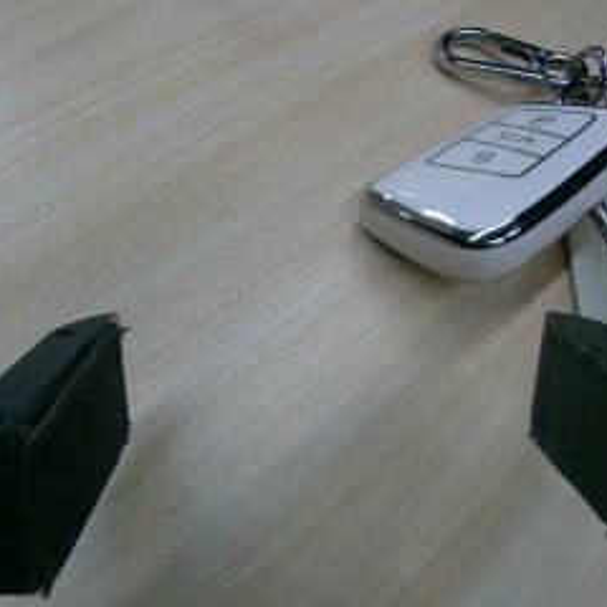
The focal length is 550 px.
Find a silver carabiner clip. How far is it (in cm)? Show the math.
Position in the image: (555, 69)
Endpoints: (435, 46), (584, 75)
Size in the image = √((584 - 435)² + (75 - 46)²) = 152 px
True size ≈ 4.5 cm
Depth = focal length × true size / size in the image = 550 × 4.5 / 152 = 16.3 cm
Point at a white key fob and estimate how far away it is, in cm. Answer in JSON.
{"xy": [486, 196], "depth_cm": 11.9}
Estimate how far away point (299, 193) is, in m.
0.14
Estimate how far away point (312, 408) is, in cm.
11.7
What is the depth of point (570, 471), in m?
0.08
